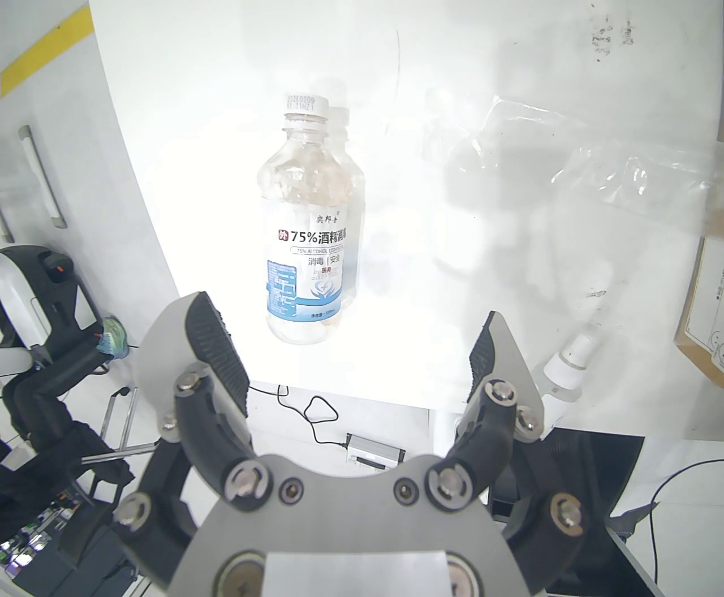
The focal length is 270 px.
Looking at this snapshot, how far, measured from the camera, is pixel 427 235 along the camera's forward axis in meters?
0.220

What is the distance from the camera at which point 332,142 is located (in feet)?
0.689

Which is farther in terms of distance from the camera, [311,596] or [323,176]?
[323,176]

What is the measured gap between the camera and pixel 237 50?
0.650 feet

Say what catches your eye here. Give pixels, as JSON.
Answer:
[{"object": "clear bottle", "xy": [309, 237]}]

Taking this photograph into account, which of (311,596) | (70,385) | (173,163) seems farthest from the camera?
(70,385)

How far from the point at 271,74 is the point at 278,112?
2.6cm

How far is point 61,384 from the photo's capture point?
1.185 metres

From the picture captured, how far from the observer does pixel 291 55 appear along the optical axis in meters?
0.191

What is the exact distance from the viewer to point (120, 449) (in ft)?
4.646

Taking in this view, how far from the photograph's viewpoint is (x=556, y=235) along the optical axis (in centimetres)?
19.3

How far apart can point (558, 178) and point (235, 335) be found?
1.177ft

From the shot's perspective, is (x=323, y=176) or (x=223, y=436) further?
(x=323, y=176)

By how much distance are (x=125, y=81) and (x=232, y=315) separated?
0.255 metres

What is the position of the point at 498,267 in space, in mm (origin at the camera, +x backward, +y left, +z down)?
(-215, -117, -27)

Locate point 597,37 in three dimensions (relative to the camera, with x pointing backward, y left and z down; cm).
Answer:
(-13.8, -14.6, -15.7)

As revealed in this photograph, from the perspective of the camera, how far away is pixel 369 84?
7.33 inches

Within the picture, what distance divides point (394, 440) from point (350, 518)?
4.423 feet
